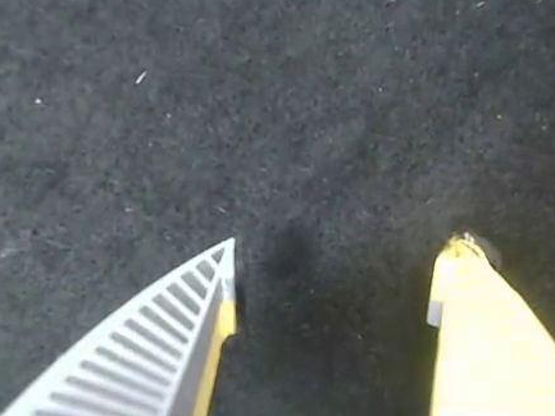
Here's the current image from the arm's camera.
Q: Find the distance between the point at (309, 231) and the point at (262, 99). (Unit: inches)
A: 1.3
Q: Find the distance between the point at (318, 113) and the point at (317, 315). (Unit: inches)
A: 1.9
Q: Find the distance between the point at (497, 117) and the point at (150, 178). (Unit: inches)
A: 3.2
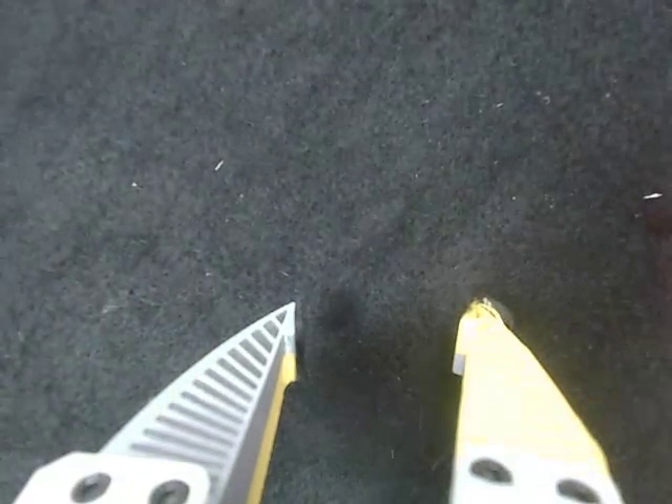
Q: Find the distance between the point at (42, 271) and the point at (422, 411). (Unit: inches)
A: 4.5
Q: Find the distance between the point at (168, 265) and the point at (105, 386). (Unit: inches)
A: 1.5
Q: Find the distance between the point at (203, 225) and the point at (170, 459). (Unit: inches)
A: 2.7
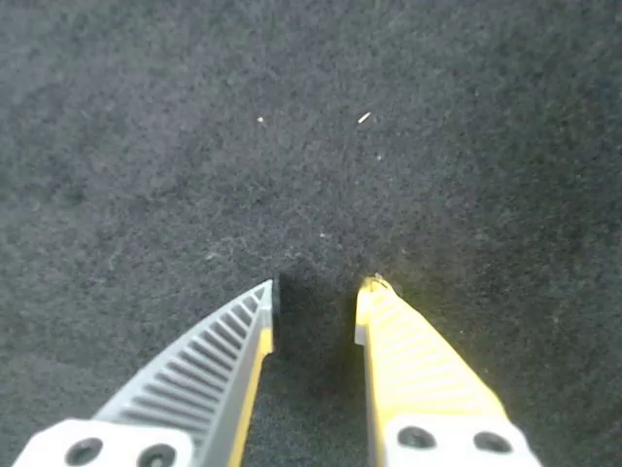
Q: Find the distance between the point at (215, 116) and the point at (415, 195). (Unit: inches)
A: 2.0
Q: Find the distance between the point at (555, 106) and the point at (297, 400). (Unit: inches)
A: 4.0
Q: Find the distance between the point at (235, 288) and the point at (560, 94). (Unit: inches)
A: 3.5
